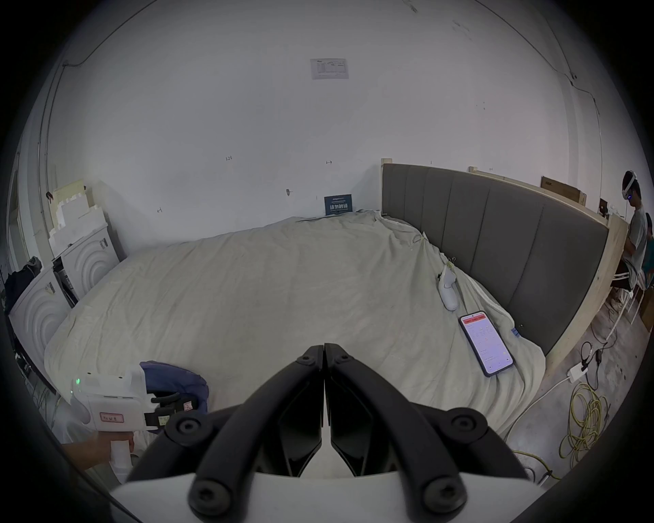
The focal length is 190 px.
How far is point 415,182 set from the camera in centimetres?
71.0

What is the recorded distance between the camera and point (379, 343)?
36.9 centimetres

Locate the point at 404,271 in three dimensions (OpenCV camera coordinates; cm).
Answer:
(22.7, 2.8, 54.7)

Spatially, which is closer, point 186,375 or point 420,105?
point 186,375

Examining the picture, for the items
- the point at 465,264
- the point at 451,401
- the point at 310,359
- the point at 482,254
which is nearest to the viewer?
the point at 310,359

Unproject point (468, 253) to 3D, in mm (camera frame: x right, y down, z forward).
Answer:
(404, -25, 459)

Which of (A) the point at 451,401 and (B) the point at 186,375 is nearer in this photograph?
(A) the point at 451,401

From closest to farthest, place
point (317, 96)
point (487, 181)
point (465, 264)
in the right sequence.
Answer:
point (487, 181), point (465, 264), point (317, 96)

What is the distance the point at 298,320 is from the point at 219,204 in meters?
1.035

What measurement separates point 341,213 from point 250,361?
3.490 ft

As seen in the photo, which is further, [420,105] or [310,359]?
[420,105]

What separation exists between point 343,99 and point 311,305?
3.840 feet

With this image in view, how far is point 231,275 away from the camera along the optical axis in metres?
0.634

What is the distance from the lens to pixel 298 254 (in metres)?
0.718

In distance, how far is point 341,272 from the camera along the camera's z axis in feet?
1.927

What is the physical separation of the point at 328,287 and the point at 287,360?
238mm

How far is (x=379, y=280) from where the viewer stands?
0.534 m

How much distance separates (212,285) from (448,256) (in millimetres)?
800

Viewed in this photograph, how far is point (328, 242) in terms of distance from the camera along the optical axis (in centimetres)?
78.7

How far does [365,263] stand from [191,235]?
47.91 inches

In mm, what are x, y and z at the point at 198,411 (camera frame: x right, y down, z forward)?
(-237, 275, 231)

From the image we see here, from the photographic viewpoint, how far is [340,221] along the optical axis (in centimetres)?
102.8

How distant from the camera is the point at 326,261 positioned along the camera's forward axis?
2.145 feet
